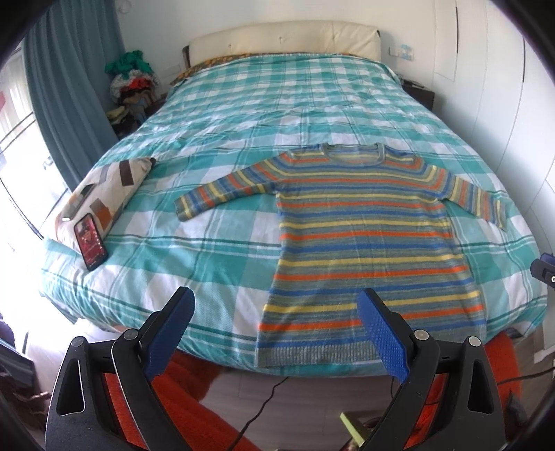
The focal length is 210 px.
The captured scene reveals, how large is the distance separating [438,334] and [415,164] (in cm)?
44.1

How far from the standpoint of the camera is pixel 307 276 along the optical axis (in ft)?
1.05

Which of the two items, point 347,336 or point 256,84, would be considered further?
point 256,84

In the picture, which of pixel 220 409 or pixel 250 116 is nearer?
pixel 220 409

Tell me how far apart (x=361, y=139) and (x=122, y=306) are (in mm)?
727

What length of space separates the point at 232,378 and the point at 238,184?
0.63m

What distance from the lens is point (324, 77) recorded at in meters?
1.12

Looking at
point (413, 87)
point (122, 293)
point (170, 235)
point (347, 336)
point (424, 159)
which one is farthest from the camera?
point (413, 87)

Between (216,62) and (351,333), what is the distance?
189.9 centimetres

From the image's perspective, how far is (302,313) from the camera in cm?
28.0

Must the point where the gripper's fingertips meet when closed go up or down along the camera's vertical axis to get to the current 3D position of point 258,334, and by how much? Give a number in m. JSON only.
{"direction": "down", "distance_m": 0.109}

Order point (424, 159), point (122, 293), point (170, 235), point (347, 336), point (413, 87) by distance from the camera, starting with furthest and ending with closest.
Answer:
1. point (413, 87)
2. point (424, 159)
3. point (170, 235)
4. point (122, 293)
5. point (347, 336)

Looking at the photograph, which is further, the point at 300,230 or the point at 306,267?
the point at 300,230

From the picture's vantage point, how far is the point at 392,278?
29.3 cm

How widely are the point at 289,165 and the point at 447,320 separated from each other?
47.8cm

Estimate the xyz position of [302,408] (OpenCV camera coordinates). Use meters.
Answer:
(0.090, 0.577, 0.508)

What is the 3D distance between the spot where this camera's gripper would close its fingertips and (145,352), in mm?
86

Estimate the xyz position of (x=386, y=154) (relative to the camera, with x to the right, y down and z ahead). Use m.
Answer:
(0.309, -0.206, 0.503)

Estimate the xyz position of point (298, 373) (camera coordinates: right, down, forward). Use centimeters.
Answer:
(3.5, 20.3, 25.2)

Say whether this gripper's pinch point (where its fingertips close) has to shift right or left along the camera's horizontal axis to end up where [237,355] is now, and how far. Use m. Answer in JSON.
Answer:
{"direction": "left", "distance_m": 0.052}

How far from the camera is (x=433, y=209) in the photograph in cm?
37.0

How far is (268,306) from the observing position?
29.0 centimetres

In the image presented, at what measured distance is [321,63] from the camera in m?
1.17

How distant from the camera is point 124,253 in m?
0.40

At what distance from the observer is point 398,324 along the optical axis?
7.4 cm

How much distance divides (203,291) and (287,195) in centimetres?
25.6

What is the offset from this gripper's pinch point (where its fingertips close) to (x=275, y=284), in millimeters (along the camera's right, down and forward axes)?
(1, 48, 183)
